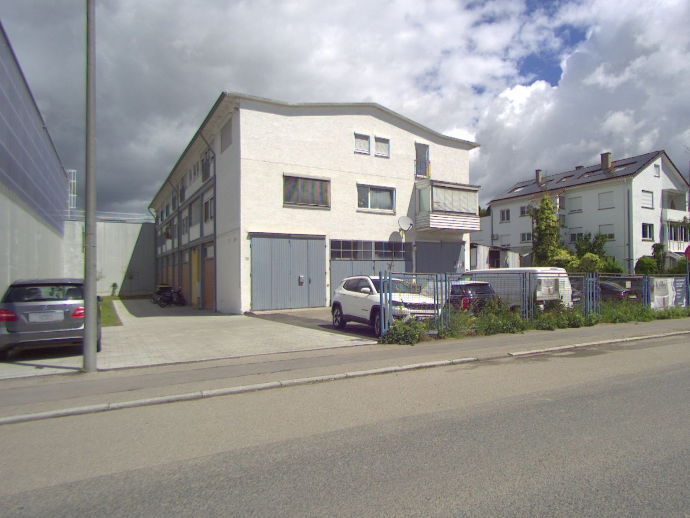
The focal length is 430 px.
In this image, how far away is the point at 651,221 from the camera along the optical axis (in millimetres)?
37393

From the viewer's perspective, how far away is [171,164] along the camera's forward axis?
3314cm

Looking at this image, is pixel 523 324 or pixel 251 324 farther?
pixel 251 324

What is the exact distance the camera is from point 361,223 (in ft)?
75.1

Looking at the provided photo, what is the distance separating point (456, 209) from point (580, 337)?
15.3 m

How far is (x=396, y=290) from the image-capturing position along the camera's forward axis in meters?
9.94

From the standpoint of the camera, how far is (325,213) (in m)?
21.9

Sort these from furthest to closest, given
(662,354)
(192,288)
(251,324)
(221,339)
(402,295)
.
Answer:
(192,288)
(251,324)
(402,295)
(221,339)
(662,354)

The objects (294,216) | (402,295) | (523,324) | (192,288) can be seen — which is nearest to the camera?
(402,295)

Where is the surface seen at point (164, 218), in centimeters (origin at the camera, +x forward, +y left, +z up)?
(4377, 1760, 378)

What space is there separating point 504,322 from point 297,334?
5.47 m

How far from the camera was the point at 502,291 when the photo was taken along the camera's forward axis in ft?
39.5

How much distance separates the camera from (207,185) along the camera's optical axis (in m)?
26.7

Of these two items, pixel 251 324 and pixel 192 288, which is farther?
pixel 192 288

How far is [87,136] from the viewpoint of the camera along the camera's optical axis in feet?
23.2

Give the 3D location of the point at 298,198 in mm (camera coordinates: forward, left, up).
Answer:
(21333, 2272, 2805)

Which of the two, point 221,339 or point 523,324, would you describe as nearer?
point 221,339

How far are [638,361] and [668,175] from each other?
42735 millimetres

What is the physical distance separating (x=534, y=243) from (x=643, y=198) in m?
10.2

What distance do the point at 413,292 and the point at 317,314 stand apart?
776 centimetres

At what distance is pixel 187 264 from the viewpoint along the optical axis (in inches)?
1264

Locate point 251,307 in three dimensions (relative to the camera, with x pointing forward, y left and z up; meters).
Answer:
(19.83, 4.21, -2.09)

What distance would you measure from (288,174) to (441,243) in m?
9.86
